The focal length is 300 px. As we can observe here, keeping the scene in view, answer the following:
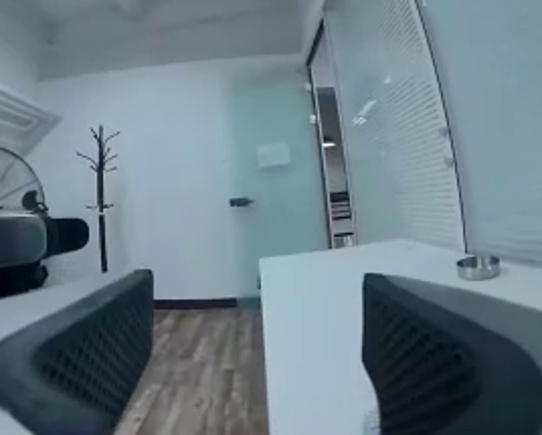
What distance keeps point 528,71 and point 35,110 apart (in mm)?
3546

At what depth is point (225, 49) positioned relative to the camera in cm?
271.0

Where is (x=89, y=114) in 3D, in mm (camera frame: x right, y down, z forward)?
(-1885, -976, 2717)

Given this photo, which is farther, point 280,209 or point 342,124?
point 280,209

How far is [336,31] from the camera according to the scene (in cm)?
169.8

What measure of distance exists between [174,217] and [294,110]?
4.933ft

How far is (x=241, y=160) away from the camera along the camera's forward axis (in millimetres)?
2747

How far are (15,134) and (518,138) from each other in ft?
12.768

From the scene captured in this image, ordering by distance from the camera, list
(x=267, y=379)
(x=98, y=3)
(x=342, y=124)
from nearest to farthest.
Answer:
(x=267, y=379) < (x=342, y=124) < (x=98, y=3)

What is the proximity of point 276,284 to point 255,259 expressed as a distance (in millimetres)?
1962

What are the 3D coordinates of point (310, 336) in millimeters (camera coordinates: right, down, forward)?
(66, 204, 529)

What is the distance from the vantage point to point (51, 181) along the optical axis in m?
2.746

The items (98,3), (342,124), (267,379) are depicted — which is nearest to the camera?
(267,379)

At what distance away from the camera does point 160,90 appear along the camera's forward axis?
271.3 centimetres

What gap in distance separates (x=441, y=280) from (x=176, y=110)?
2683 millimetres

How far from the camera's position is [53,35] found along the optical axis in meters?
2.669

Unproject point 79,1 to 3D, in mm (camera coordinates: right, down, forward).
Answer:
(-2136, -2236, 2391)

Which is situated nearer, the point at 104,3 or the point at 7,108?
the point at 7,108

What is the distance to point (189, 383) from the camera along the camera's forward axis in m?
1.673

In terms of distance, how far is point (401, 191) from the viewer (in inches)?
49.49

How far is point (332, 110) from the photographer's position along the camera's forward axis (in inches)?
107.97

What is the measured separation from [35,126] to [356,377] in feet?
12.198
